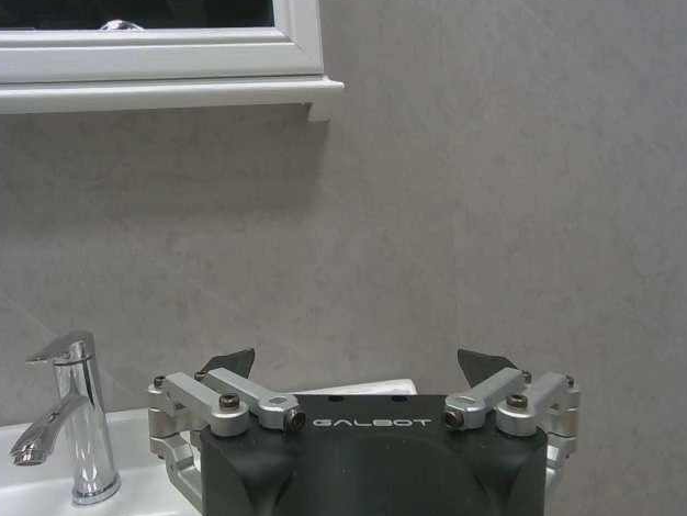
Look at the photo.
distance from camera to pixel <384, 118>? 58.2 centimetres.
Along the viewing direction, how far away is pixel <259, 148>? 55.8 centimetres.
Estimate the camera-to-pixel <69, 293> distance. 53.3 centimetres.
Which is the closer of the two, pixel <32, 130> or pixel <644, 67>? Pixel <32, 130>.
